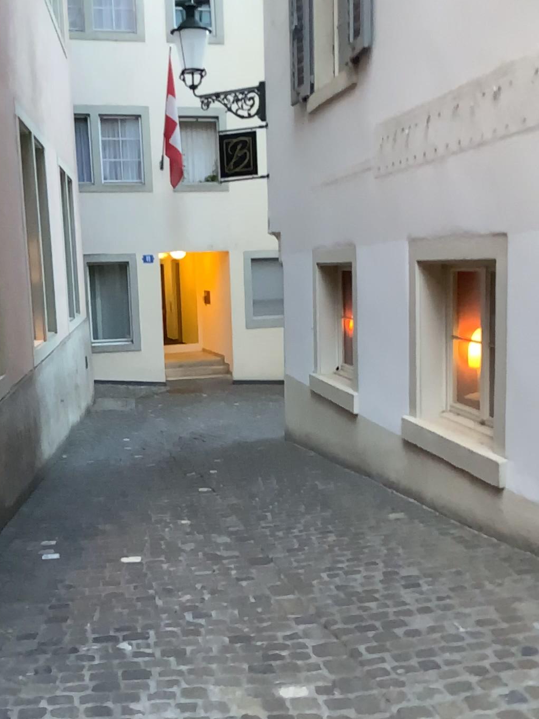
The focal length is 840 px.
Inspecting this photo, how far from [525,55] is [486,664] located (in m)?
2.72

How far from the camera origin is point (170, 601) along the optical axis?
367 cm

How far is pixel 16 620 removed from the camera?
11.1 feet

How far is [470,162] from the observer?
4661 mm

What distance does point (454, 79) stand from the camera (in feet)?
15.2

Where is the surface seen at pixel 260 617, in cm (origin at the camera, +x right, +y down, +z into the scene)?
(-4, 106, 345)

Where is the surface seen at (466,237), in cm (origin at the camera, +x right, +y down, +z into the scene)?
(111, -69, 476)

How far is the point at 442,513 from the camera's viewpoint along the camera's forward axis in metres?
4.99

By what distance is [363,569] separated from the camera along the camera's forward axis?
4.05 m

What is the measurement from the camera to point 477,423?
15.6 feet

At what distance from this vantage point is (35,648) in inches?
120

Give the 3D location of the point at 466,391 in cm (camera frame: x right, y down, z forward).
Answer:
(114, 19, 488)

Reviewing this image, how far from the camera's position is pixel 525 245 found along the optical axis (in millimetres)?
4048
